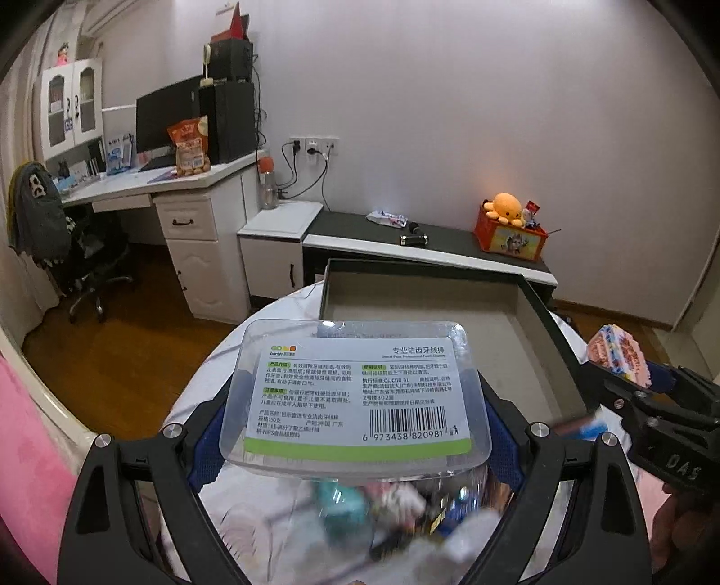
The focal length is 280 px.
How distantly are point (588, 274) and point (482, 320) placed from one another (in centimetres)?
171.9

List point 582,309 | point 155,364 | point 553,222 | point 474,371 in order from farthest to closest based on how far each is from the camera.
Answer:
point 582,309 > point 553,222 > point 155,364 > point 474,371

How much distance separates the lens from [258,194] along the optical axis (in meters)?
1.245

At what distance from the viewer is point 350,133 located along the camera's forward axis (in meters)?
1.153

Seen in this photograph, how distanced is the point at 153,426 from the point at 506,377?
119.0 cm

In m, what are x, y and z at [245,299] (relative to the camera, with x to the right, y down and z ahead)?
(-0.536, 0.015, 1.297)

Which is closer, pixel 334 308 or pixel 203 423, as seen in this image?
pixel 203 423

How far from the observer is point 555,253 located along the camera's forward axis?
133.6 cm

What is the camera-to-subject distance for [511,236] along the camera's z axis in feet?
3.666

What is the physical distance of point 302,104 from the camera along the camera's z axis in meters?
1.077

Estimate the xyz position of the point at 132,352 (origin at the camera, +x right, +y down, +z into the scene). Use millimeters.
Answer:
(-1116, 280, 1054)

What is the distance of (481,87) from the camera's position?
903mm

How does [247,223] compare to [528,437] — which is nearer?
[528,437]

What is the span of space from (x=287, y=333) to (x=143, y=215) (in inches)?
87.17

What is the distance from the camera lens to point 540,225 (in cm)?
126.1

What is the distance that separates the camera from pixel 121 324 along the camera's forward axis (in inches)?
46.29

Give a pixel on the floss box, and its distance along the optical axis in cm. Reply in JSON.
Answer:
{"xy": [358, 392], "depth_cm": 8.5}

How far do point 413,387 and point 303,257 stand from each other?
113.6 cm
